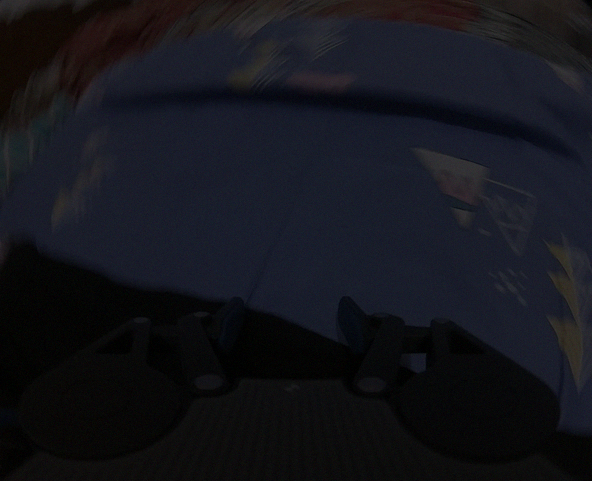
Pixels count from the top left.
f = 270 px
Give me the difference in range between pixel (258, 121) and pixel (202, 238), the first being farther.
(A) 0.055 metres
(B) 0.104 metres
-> (B)
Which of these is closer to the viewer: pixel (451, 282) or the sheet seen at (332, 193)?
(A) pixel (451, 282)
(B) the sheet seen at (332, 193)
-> (A)
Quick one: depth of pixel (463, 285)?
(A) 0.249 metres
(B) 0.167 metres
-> (B)
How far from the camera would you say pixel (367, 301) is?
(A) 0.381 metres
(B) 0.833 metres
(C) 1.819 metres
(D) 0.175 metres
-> (D)
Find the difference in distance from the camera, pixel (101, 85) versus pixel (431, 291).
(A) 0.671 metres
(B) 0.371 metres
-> (B)
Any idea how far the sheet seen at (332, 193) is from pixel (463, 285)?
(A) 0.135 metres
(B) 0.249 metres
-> (A)
